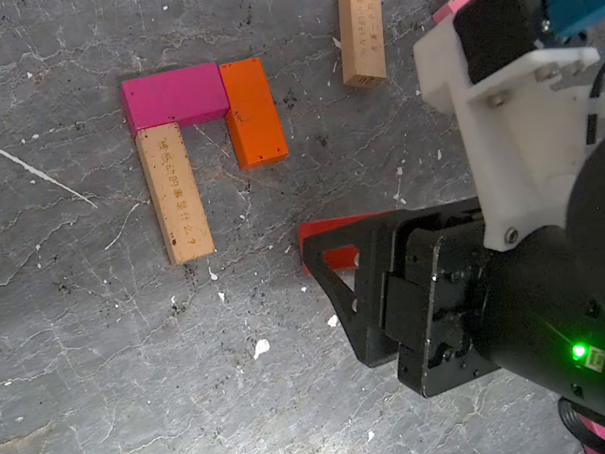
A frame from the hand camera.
Length of the straight line joining the spot at (x=507, y=241) and the spot at (x=25, y=74), in mm?
251
What's the distance to the spot at (x=507, y=241) from the camera position, in mm?
186
Checking: how far is the spot at (x=266, y=226) from my camera right now, in mm?
283
